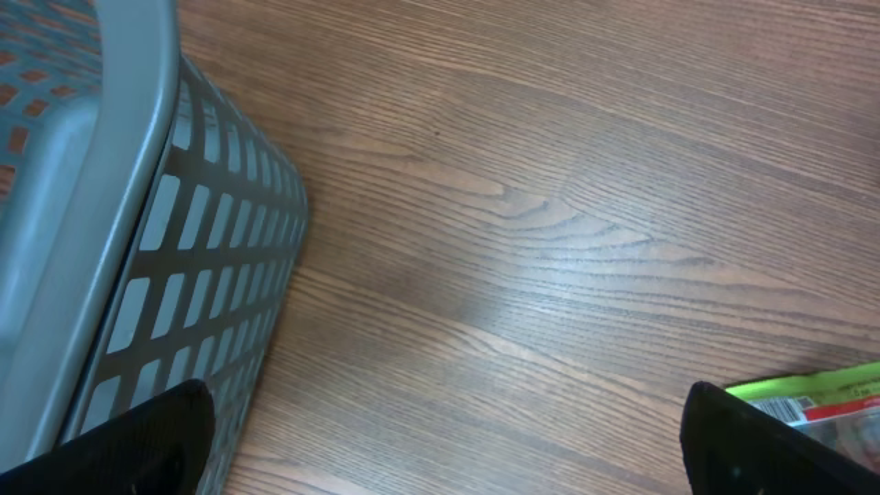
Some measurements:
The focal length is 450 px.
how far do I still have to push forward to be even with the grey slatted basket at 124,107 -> 6.4 centimetres
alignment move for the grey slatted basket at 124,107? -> 9.3 centimetres left, 5.2 centimetres up
